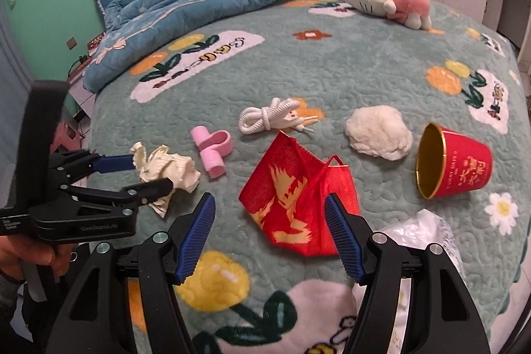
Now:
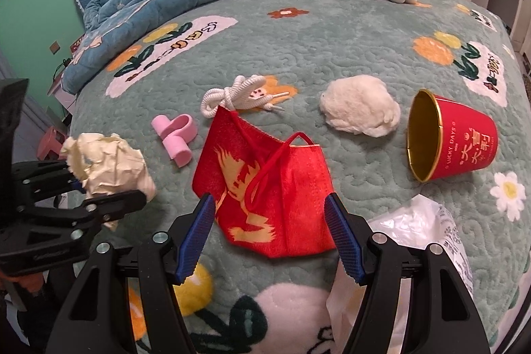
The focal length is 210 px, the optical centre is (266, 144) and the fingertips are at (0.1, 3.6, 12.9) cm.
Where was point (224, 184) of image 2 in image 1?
[274, 195]
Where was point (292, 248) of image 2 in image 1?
[325, 249]
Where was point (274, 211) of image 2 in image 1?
[312, 218]
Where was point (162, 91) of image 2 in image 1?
[195, 103]
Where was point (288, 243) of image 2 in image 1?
[321, 245]
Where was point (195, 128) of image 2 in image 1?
[231, 142]
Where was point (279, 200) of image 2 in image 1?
[317, 209]
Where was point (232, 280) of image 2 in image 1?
[268, 277]
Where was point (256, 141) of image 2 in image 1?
[307, 161]
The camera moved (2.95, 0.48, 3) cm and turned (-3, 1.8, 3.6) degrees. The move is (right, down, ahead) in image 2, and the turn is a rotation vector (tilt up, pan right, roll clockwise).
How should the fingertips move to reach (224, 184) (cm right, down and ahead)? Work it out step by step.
Match in image 1: (274, 195)
Lens distortion: small
Corrected for the turn = (274, 195) rotated by (3, -1.8, -3.6) degrees = (270, 183)
Shift in x = 270 - 224 = 46 px
Pixels from centre = 270 - 266 = 4 px
Depth = (focal length × move right - pixels from centre × move ahead) / shift = (210 × 2.95 - 4 × 3) / 46 = (619.5 - 12) / 46 = 607.5 / 46 = 13.2 cm
Right of the camera = (x - centre x) × depth / focal length = (224 - 266) × 13.2 / 210 = -2.6 cm
Down from the camera = (y - centre y) × depth / focal length = (184 - 144) × 13.2 / 210 = 2.5 cm
Offset = (right, down, depth) - fingertips = (-2.6, 2.5, 13.2) - (0.1, 3.6, 12.9) = (-2.7, -1.1, 0.3) cm
Would closing now pinch that exact spot? maybe
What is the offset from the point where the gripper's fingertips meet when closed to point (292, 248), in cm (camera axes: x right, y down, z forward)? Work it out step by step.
Match in image 1: (325, 249)
Lens distortion: too large to triangulate
Estimated depth ≈ 12.2 cm
Right of the camera ≈ 1.7 cm
Down from the camera ≈ 6.7 cm
Offset = (right, down, depth) - fingertips = (1.7, 6.7, 12.2) - (0.1, 3.6, 12.9) = (1.6, 3.1, -0.7) cm
Would closing now pinch that exact spot? no
